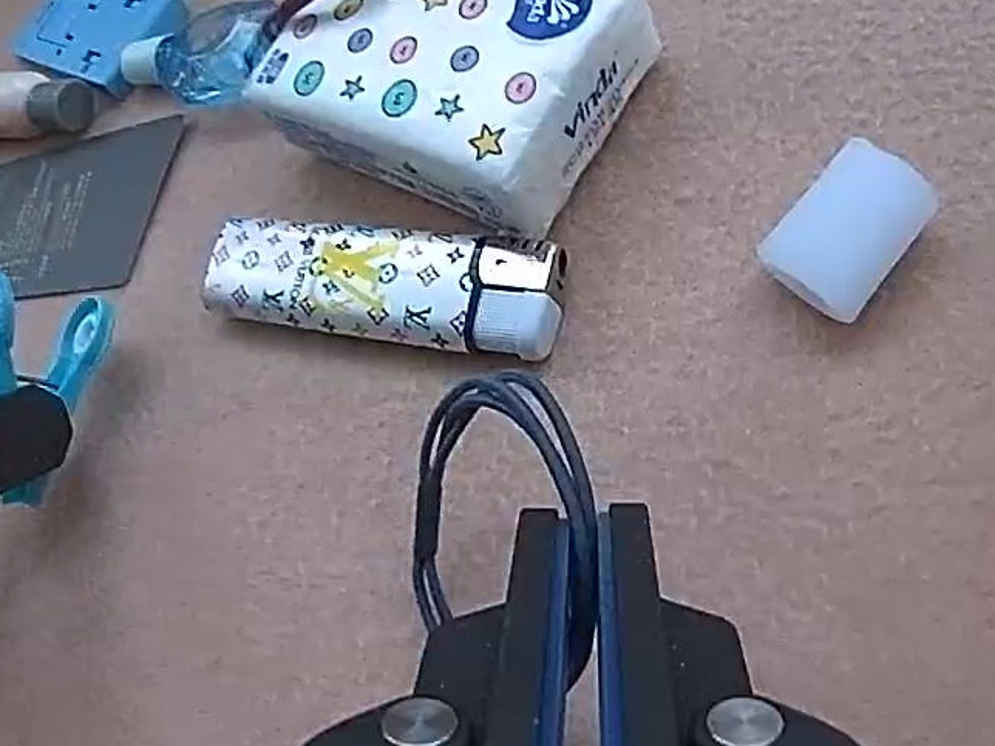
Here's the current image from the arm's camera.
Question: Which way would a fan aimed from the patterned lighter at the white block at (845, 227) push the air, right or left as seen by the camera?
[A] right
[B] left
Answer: [A] right

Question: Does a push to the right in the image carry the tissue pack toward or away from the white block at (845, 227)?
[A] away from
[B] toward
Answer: [B] toward

